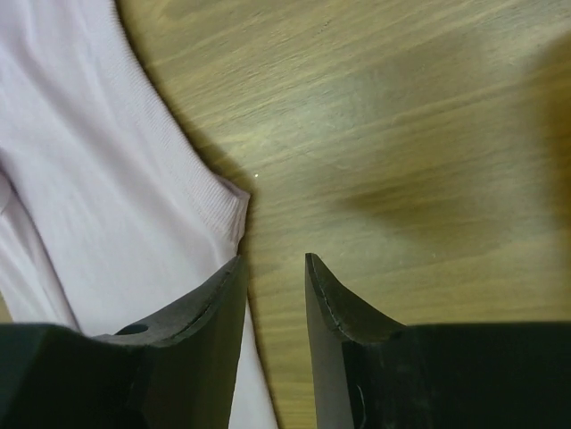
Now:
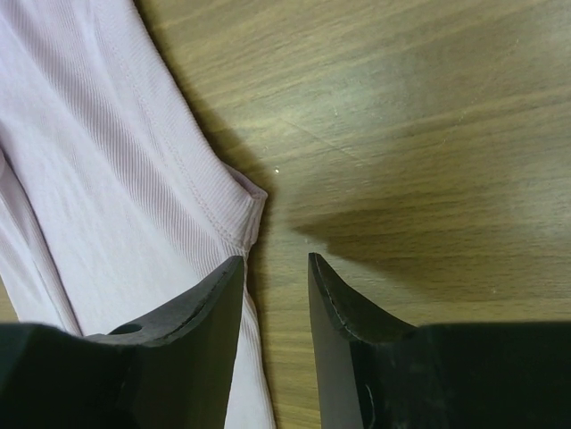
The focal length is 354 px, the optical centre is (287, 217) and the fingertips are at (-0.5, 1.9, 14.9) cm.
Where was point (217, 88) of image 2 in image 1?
[202, 111]
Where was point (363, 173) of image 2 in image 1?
[325, 171]
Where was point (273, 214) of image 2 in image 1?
[255, 211]
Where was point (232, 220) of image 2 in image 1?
[222, 218]
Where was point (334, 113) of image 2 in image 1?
[298, 125]
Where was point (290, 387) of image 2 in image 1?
[281, 365]
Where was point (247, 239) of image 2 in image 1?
[235, 233]
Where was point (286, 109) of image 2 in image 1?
[260, 124]
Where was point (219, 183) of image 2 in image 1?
[210, 189]
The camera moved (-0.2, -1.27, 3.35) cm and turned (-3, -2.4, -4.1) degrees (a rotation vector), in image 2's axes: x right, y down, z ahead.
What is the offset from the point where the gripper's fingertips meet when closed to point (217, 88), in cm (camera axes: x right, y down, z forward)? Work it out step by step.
In image 1: (202, 111)
Lens distortion: small
Corrected for the turn = (202, 111) rotated by (3, 2.4, 4.1) degrees = (225, 86)
Shift in x = 225 - 217 = 8 px, too small to triangulate
Estimated depth ≈ 15.4 cm
Right of the camera = (x - centre x) · depth / focal length = (217 - 287) · 15.4 / 354 = -3.0 cm
Down from the camera = (y - centre y) · depth / focal length = (88 - 217) · 15.4 / 354 = -5.6 cm
Offset = (right, down, depth) - fingertips = (-3.0, -5.6, 15.4) - (-0.5, 1.9, 14.9) = (-2.5, -7.5, 0.5) cm
Between the fingers? no
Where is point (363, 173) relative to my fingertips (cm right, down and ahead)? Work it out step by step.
In image 1: (325, 171)
Lens distortion: small
Corrected for the turn = (325, 171) rotated by (3, 2.4, 4.1) degrees = (344, 155)
Shift in x = 344 - 363 = -19 px
Pixels from centre = 344 - 287 = 57 px
Depth = (focal length · move right - pixels from centre · move ahead) / shift = (354 · (-0.2) - 57 · 3.35) / (-19) = (-70.8 - 190.95) / (-19) = -261.75 / (-19) = 13.8 cm
Right of the camera = (x - centre x) · depth / focal length = (363 - 287) · 13.8 / 354 = 3.0 cm
Down from the camera = (y - centre y) · depth / focal length = (173 - 217) · 13.8 / 354 = -1.7 cm
Offset = (right, down, depth) - fingertips = (3.0, -1.7, 13.8) - (-0.5, 1.9, 14.9) = (3.5, -3.6, -1.1) cm
Between the fingers? no
